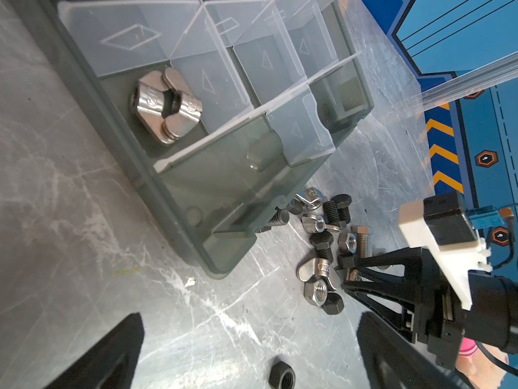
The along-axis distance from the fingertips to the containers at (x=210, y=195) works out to 10 cm.
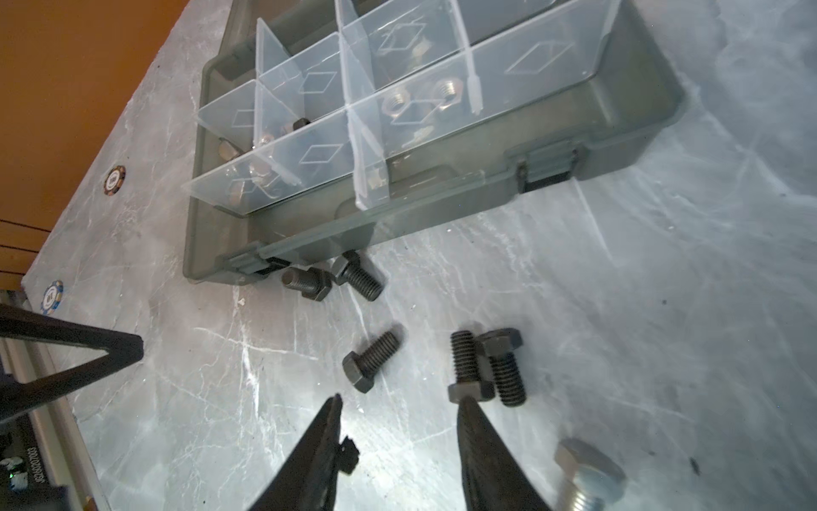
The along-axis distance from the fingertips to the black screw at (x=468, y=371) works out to 5 cm.
